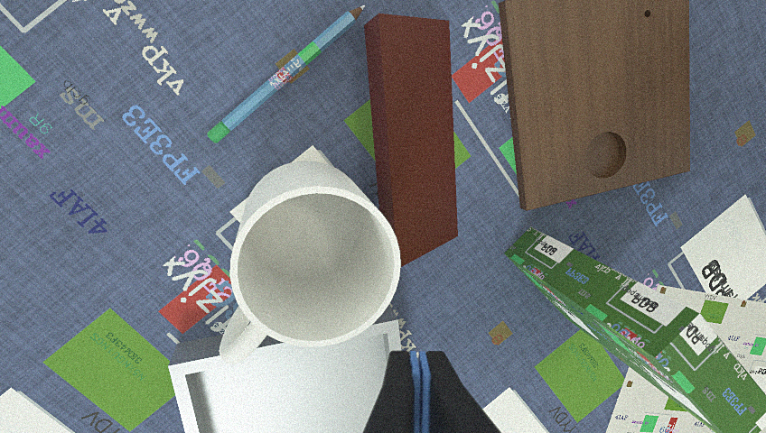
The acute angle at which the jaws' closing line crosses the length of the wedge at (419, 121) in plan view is 85 deg.
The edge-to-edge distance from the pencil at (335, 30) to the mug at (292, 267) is 3.1cm.
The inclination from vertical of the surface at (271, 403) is 90 deg.
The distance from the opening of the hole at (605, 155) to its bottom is 0.7cm.
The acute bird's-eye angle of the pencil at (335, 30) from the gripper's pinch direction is 40 deg.
